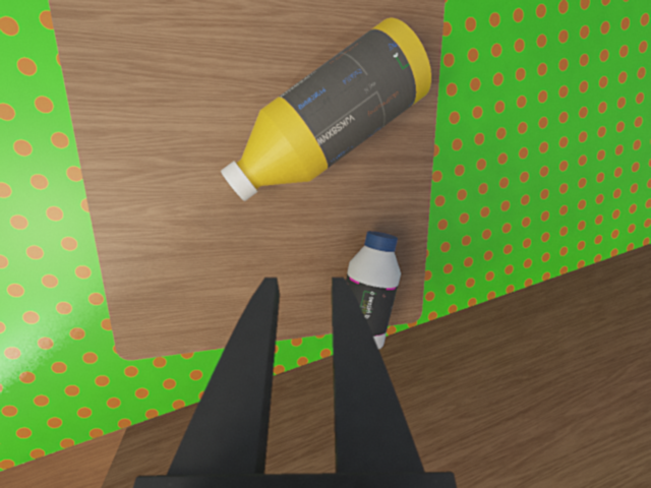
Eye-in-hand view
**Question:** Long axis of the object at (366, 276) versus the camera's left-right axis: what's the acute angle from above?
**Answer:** 79 deg.

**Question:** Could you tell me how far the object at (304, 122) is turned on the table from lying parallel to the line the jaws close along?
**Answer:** 35 deg.

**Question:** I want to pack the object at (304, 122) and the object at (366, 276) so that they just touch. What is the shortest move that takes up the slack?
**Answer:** 74 millimetres.

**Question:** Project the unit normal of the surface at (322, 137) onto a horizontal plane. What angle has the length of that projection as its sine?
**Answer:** 15 deg.

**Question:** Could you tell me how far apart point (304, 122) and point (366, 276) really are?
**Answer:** 144 millimetres.

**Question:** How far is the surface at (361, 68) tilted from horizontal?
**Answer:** 25 deg.

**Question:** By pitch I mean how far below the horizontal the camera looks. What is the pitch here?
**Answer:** 70 deg.

